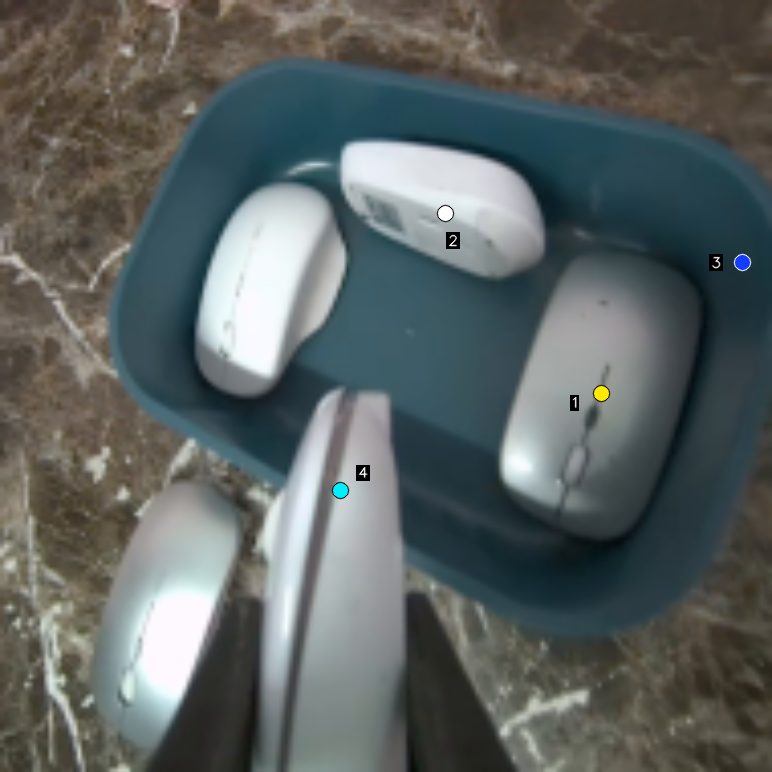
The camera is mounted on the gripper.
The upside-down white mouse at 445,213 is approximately 5 centimetres in width.
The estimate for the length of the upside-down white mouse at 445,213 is 9 centimetres.
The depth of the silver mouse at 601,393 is 21 centimetres.
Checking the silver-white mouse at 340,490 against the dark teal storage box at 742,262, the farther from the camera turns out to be the dark teal storage box.
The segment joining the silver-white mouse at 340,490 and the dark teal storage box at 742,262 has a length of 19 centimetres.
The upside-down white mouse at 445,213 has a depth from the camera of 22 centimetres.
